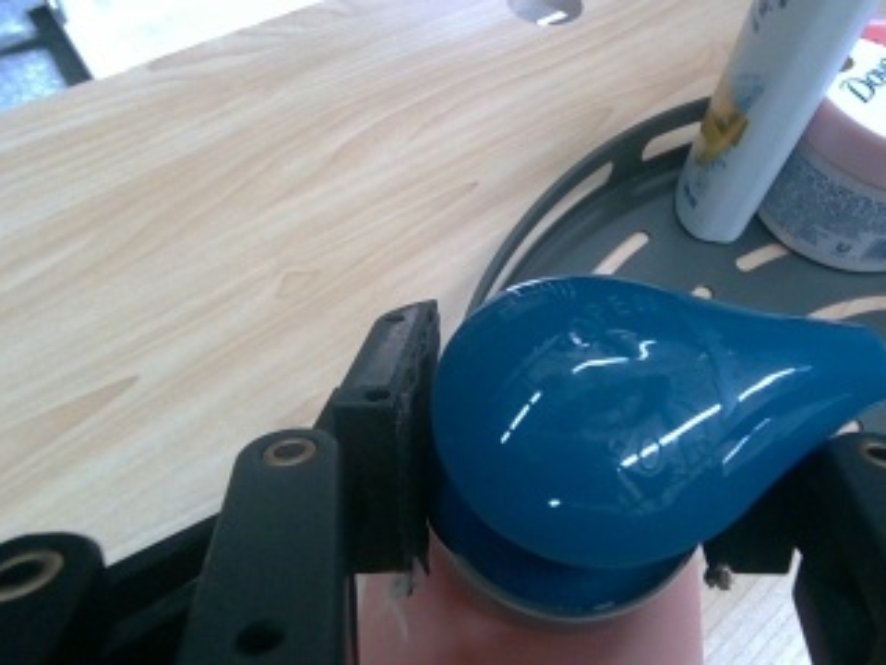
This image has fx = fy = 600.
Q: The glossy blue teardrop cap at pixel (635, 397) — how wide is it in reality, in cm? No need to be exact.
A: Approximately 5 cm.
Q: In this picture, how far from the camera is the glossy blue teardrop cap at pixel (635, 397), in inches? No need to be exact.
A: Approximately 3 in.
